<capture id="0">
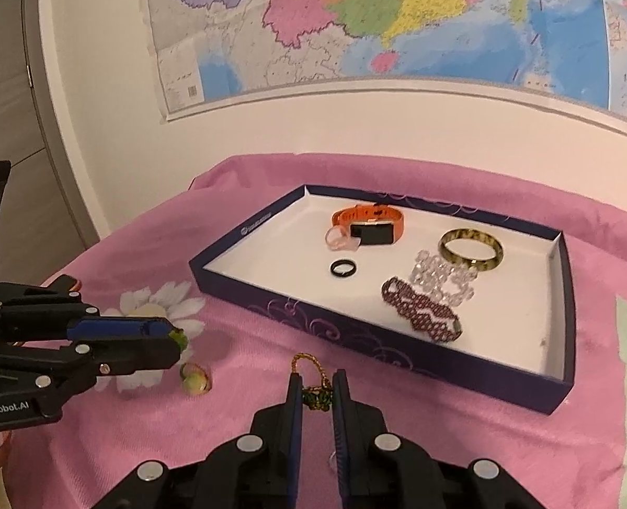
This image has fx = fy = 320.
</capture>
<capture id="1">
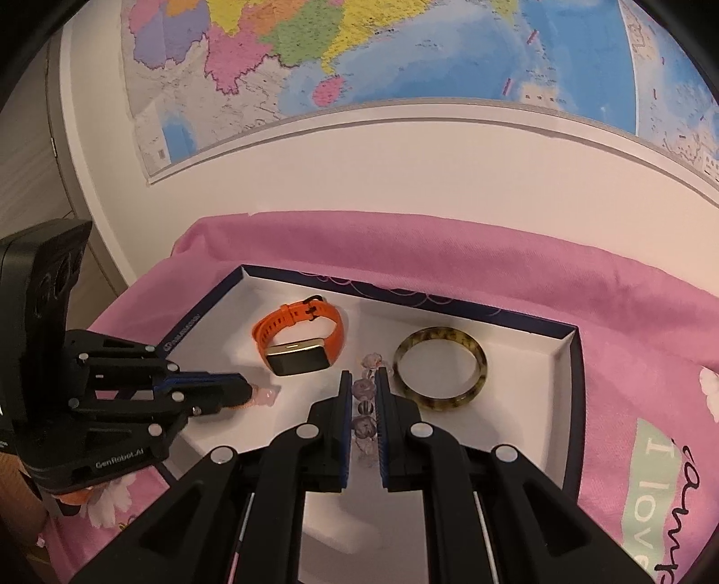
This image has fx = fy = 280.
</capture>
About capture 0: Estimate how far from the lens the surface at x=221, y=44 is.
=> 18.0 inches.
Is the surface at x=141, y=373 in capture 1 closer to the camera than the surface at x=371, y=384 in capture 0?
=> Yes.
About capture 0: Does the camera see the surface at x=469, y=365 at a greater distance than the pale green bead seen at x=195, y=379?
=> No.
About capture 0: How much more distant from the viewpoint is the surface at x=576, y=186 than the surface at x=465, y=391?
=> 4.9 inches.
